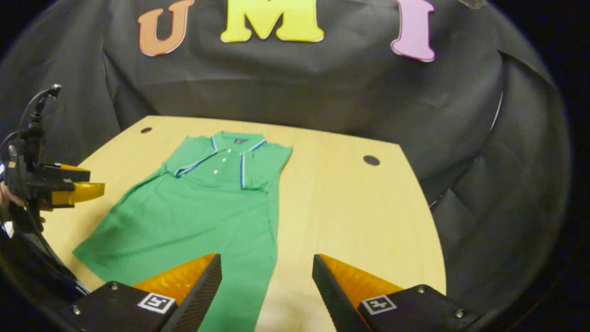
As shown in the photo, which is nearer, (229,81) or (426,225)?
(426,225)

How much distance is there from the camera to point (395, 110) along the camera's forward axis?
613 millimetres

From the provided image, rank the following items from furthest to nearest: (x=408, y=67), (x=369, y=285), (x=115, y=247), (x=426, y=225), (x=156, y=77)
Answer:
(x=156, y=77)
(x=408, y=67)
(x=426, y=225)
(x=115, y=247)
(x=369, y=285)

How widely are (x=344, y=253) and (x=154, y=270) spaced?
1.116 feet

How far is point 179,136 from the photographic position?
62.7 cm

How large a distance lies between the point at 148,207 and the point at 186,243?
147 millimetres

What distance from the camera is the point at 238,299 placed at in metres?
0.231

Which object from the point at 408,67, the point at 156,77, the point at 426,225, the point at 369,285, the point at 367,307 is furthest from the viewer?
the point at 156,77

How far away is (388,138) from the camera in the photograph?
2.267 feet

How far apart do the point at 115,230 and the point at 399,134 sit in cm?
91.1

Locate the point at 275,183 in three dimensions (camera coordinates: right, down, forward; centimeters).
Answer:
(-4.4, 4.4, 45.4)

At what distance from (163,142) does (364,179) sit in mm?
654

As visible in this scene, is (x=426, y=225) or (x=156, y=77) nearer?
(x=426, y=225)

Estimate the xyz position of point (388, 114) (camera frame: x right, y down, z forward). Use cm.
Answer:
(33.2, -20.1, 63.2)

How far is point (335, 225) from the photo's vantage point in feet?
1.229

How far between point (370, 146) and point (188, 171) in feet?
1.900

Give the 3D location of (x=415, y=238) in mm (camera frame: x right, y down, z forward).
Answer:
(263, 169, 344)

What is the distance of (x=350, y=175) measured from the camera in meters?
0.515

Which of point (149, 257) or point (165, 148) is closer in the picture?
point (149, 257)

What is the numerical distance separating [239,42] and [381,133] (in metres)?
0.619

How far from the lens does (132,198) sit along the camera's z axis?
0.359 m

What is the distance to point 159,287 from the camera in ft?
0.239

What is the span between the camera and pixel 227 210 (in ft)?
1.254
